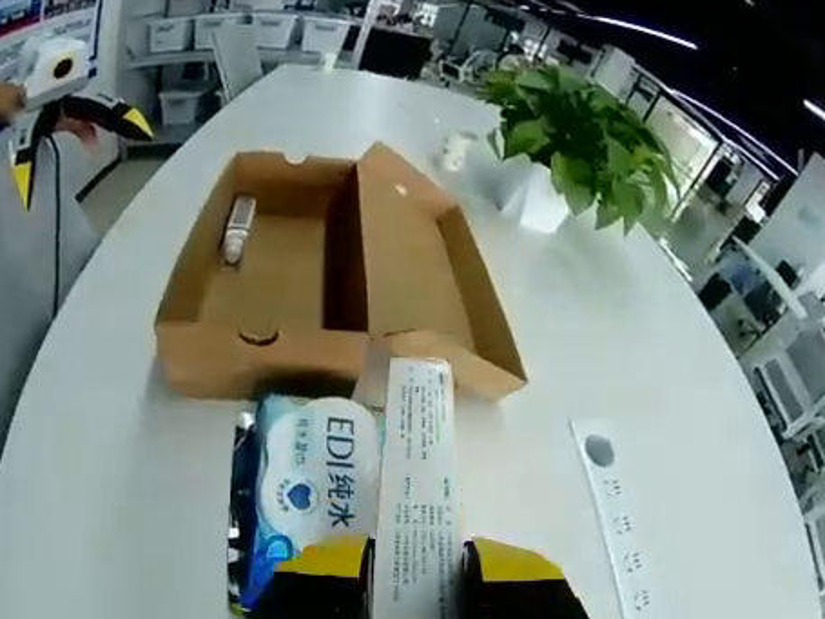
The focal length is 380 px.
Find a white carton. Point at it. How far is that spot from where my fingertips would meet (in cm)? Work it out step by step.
Where the fingertips would meet: at (452, 518), depth ≈ 12.8 cm
White carton: at (417, 520), depth ≈ 11.1 cm
Forward = object depth − fingertip depth = 11.1 − 12.8 = -1.7 cm
Right of the fingertips ≈ -1.2 cm
Down from the fingertips ≈ -0.7 cm
Straight-line distance = √(forward² + right² + down²) = √((-1.7)² + (-1.2)² + (-0.7)²) = 2.2 cm
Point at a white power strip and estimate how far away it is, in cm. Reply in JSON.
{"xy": [595, 442], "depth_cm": 38.5}
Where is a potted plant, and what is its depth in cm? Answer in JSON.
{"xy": [595, 157], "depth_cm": 48.0}
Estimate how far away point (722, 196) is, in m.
4.299
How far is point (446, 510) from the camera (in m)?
0.115
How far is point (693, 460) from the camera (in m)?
0.421
